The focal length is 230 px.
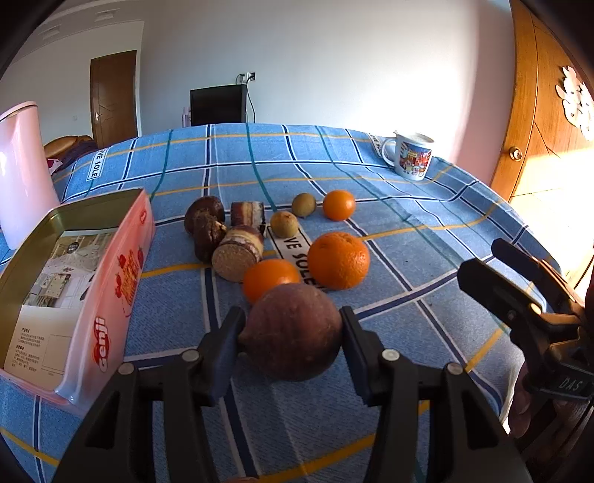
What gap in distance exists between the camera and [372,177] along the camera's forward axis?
379 millimetres

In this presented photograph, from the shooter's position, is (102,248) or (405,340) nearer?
(405,340)

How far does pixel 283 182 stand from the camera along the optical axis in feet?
1.035

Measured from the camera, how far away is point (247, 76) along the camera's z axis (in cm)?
131.5

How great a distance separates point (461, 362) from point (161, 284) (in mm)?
234

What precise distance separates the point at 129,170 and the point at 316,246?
1.194 feet

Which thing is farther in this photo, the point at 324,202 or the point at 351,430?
the point at 324,202

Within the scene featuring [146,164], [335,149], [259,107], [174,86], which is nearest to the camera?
[146,164]

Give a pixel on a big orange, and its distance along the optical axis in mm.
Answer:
(339, 260), 152 mm

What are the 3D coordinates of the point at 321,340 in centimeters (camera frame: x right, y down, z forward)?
(1.3, 3.6, 9.1)

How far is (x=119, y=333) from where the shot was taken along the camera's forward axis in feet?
0.349

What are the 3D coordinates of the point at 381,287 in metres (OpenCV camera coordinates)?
(0.074, 0.027, 0.173)

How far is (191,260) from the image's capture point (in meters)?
0.176

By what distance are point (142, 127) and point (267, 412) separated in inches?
179.49

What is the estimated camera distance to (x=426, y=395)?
0.198 ft

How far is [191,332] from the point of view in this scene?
12.6 centimetres

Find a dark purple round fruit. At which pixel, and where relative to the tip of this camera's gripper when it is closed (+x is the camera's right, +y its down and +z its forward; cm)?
(293, 333), offset (0.2, -0.2, -4.1)

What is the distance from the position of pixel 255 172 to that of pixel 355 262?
0.252 metres

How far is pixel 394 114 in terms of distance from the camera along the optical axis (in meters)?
0.948
